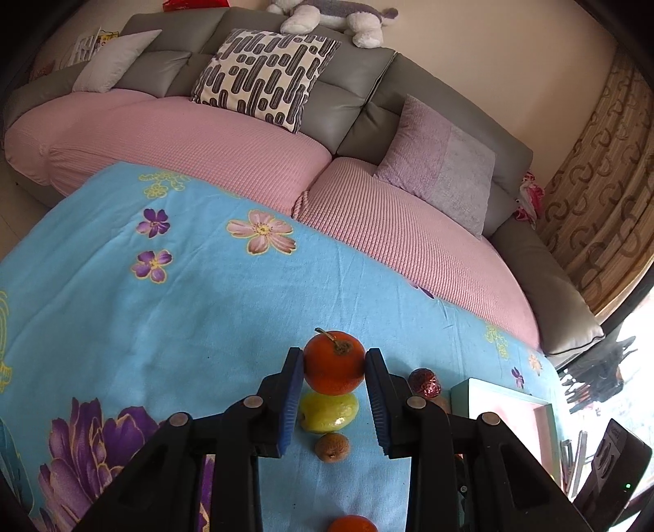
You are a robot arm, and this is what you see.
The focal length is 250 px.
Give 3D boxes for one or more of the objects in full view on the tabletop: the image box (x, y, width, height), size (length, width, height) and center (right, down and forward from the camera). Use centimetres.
1. brown round nut: [314, 432, 36, 31], [2.4, 2.3, 1.8], [0.2, 13.7, 15.3] cm

